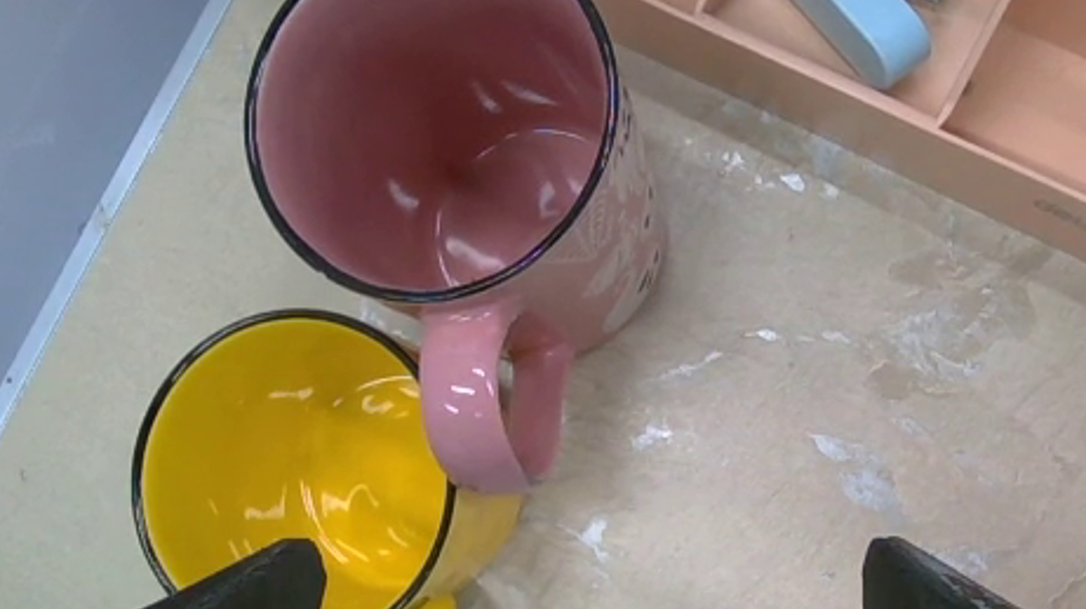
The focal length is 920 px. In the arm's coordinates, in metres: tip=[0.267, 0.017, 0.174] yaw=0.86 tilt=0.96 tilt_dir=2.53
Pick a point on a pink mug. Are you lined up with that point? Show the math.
Pink mug: at (447, 144)
Where the gripper would land if lowered vertically: (670, 537)
Offset right in the picture: about -0.067 m
Offset up in the picture: about 0.123 m
Picture right, in the arm's axes = (cos(yaw), sin(yaw)) = (cos(0.86), sin(0.86)) = (0.652, 0.758)
Picture up, in the arm's axes = (-sin(yaw), cos(yaw)) = (-0.758, 0.652)
Move = offset right * picture right + offset up * picture up = -0.067 * (0.652, 0.758) + 0.123 * (-0.758, 0.652) = (-0.137, 0.029) m
New position = tip + move = (0.267, 0.017) + (-0.137, 0.029) = (0.130, 0.046) m
Distance to move = sqrt((-0.137)^2 + 0.029^2) = 0.140 m
Lined up (within 0.02 m)? 0.140 >= 0.02, so no
